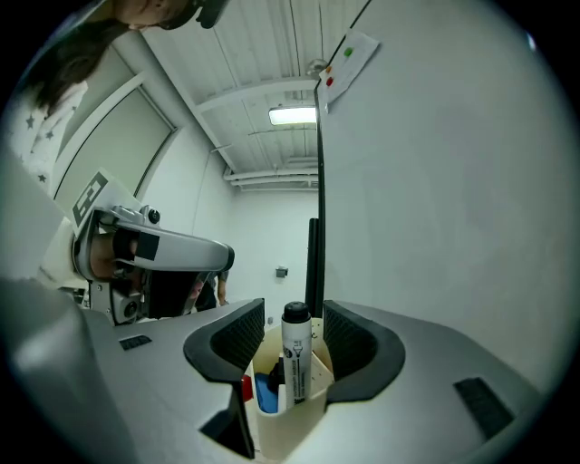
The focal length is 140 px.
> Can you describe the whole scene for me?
Two black, ridged gripper jaws sit on either side of a white marker with a dark cap, near a cream container holding a few items. A large pale panel with paper pinned near its top fills the right side, while a silver and black mechanical device is on the left. Behind them is a bright room with white walls, a ceiling light, and people partly visible at the left.
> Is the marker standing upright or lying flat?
Upright
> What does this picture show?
A wide-angle view from a gripper with black jaws around a marker, with a cream-colored container just beyond it and a white-walled room in the background.
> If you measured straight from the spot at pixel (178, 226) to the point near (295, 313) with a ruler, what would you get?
Close to 186.3 cm.
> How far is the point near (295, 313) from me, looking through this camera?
Looks like 9.3 cm.
